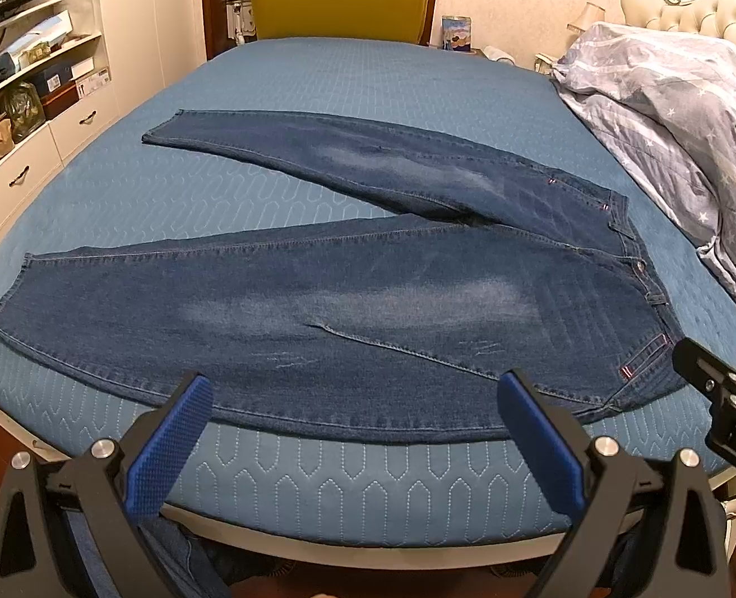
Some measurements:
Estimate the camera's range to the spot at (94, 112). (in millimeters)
1206

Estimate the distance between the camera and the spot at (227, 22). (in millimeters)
2056

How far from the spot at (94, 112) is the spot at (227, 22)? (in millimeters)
1623

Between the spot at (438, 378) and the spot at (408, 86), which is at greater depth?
spot at (408, 86)

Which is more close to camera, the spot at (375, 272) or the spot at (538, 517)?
spot at (538, 517)

